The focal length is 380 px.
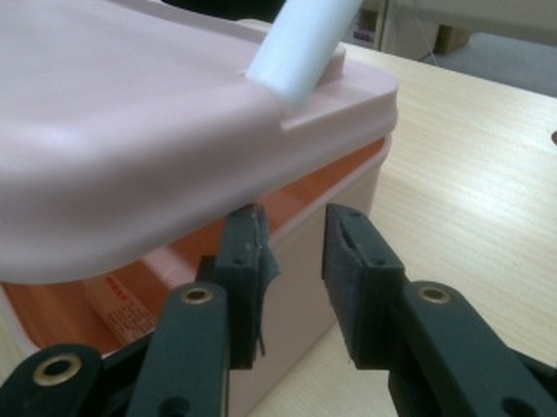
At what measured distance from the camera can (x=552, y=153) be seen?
0.366 m

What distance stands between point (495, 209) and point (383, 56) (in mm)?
317

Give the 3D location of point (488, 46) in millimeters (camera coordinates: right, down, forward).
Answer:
(1120, -872, 2078)

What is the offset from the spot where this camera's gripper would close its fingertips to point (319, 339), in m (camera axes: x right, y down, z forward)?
(0.022, 0.072, 0.116)

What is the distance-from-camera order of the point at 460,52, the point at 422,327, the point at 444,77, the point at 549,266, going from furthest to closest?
the point at 460,52 > the point at 444,77 > the point at 549,266 > the point at 422,327

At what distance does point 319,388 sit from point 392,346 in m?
0.153

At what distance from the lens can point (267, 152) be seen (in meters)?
0.101

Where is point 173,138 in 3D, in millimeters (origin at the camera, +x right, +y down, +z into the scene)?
(-23, -15, 80)

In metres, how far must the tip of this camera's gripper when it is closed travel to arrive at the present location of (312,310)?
0.101

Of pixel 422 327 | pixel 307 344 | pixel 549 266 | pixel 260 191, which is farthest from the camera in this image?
pixel 549 266

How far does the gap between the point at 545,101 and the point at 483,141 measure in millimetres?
126

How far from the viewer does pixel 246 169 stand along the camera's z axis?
0.319ft

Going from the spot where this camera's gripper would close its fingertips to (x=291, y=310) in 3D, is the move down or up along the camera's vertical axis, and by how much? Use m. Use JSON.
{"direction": "down", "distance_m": 0.043}

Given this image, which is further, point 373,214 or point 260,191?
point 373,214

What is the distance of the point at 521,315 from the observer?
0.243 m

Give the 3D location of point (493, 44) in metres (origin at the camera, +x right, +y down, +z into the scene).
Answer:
(1.160, -0.891, 2.102)

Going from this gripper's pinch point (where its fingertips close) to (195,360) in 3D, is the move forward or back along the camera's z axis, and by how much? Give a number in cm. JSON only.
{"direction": "back", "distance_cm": 6.0}

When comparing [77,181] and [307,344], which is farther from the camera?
[307,344]

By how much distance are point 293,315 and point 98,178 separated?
13.7cm

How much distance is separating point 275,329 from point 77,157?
5.30 inches

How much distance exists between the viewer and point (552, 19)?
4.145ft

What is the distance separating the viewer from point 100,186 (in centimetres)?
7.2

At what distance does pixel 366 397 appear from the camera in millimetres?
207

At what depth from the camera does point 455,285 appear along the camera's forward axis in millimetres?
258

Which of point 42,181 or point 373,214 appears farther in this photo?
point 373,214

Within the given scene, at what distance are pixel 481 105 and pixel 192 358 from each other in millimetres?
472

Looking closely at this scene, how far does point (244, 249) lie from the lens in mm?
78
